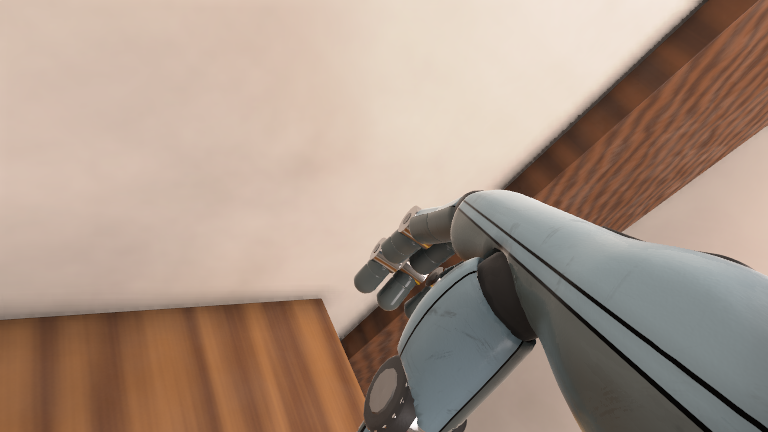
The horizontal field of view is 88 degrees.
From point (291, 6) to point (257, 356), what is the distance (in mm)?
372

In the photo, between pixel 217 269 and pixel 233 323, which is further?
pixel 233 323

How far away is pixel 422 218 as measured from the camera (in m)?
0.190

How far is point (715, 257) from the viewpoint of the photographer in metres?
0.069

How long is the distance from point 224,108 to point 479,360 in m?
0.250

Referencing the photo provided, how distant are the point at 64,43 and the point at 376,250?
0.197m

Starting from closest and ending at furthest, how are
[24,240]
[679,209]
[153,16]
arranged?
[153,16], [24,240], [679,209]

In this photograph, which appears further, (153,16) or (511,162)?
(511,162)

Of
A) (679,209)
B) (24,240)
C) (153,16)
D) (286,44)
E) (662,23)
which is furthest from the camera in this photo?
(679,209)

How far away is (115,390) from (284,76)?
309 mm

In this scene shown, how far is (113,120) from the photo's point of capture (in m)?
0.250

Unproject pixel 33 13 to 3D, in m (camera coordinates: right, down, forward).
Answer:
(-0.169, -0.098, 0.193)

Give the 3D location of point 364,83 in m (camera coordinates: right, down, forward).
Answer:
(-0.016, -0.106, 0.320)

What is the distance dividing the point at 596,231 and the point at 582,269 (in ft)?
0.063

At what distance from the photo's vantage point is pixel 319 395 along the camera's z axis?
0.477 meters

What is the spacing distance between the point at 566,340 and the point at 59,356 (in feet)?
1.390

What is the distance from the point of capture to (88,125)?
24.6 cm

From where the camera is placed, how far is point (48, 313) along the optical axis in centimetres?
35.6

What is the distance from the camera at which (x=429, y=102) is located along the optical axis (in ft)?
1.221

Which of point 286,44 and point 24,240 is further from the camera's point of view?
point 24,240

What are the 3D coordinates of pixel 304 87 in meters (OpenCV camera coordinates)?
(-0.059, -0.095, 0.297)

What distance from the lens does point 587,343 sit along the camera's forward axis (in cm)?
6.6

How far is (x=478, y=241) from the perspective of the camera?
12.3 centimetres
